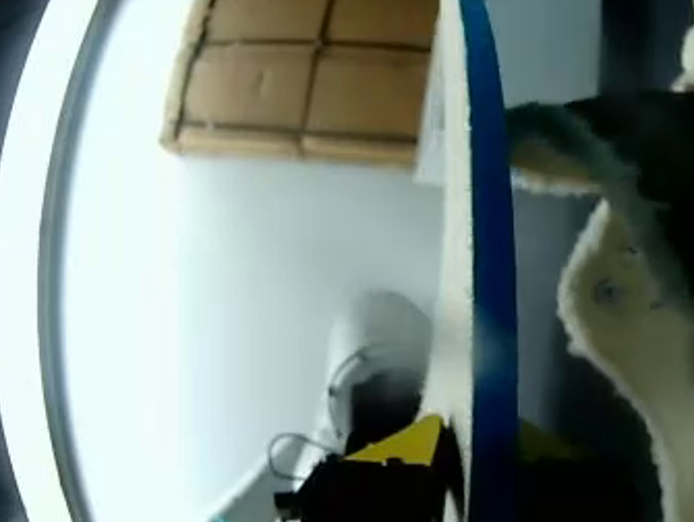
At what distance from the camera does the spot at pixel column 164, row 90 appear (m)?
The spot at pixel column 164, row 90 sits about 1.667 m away.
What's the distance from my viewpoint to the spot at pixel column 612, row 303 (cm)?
It's roughly 13.1 cm from the lens.
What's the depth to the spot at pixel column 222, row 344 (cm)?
It's roughly 163.4 cm from the lens.
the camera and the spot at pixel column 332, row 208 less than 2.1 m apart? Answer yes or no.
yes
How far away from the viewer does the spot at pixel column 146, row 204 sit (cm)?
The spot at pixel column 146, row 204 sits about 167.5 cm away.
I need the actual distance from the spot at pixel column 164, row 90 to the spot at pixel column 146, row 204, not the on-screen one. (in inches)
About 18.6 in.
